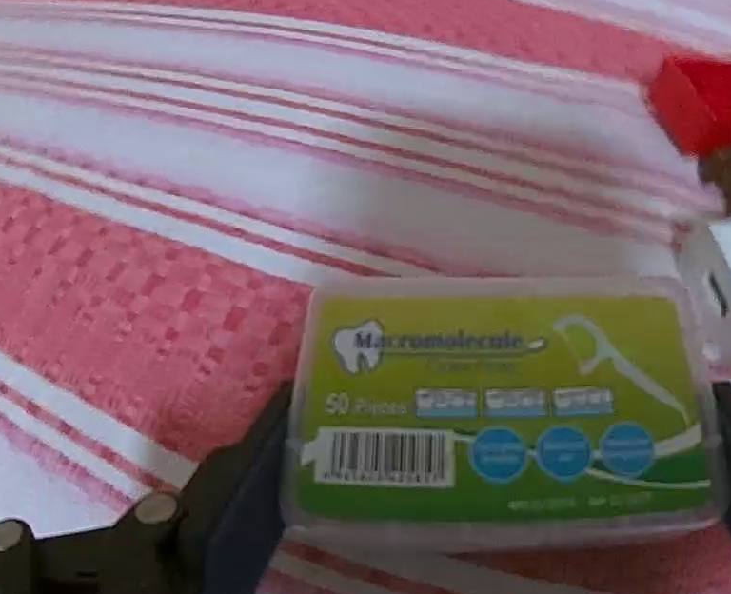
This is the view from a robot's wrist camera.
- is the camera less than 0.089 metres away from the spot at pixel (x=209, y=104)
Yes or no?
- no
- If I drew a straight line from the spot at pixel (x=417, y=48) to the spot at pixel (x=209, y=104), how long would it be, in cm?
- 8.3 centimetres
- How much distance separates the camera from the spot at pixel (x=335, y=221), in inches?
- 6.5 inches
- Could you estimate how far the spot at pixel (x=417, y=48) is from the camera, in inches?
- 8.4 inches
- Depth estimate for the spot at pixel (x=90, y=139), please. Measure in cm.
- 19.6 centimetres
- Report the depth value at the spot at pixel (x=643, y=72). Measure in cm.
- 20.0 centimetres
